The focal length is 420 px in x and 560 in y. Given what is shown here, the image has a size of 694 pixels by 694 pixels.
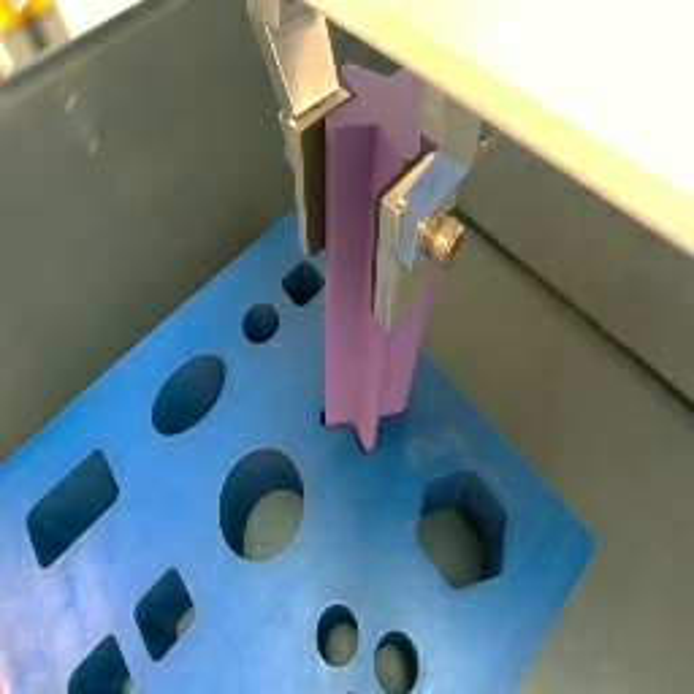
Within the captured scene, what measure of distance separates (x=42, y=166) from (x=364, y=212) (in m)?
0.191

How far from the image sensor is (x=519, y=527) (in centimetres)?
19.7

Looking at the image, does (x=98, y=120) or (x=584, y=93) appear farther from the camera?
(x=98, y=120)

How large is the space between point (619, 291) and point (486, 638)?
0.663 feet

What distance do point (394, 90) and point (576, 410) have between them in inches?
8.40

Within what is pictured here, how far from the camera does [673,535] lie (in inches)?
9.34

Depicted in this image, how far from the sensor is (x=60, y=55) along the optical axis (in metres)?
0.219

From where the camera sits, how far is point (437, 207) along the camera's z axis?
10.7 cm

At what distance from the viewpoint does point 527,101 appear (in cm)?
6.7

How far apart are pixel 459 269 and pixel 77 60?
0.263m

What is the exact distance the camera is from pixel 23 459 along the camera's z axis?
0.227m

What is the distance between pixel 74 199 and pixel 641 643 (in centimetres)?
35.7

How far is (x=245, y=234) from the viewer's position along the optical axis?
32.2 cm

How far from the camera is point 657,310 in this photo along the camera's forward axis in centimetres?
27.0

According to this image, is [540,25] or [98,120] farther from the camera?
[98,120]

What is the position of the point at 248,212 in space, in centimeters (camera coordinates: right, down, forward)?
(-6.8, -7.5, 31.6)

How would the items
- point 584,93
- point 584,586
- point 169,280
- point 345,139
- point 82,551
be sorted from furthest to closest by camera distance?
1. point 169,280
2. point 584,586
3. point 82,551
4. point 345,139
5. point 584,93

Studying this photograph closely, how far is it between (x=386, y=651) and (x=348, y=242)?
5.48 inches

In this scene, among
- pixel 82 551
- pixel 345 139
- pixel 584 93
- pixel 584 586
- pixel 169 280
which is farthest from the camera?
pixel 169 280

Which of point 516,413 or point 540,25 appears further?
point 516,413

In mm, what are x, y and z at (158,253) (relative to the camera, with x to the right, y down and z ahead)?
(-122, -47, 284)

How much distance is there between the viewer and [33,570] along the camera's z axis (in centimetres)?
20.4

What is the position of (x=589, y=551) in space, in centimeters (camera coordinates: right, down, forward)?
(11.5, 7.0, 19.2)
